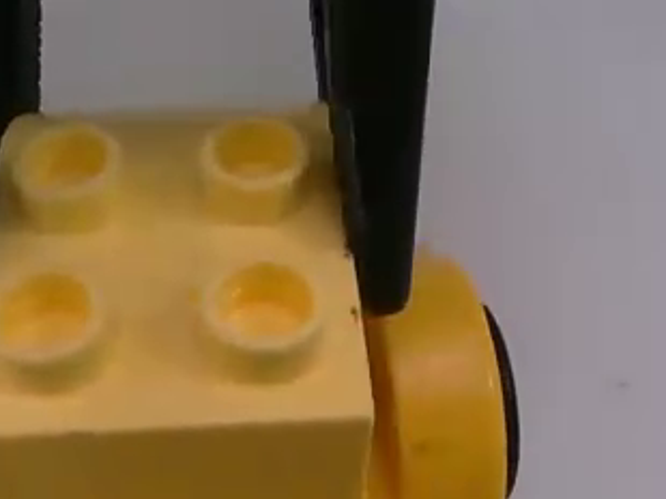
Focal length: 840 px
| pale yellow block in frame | yes |
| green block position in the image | no green block visible |
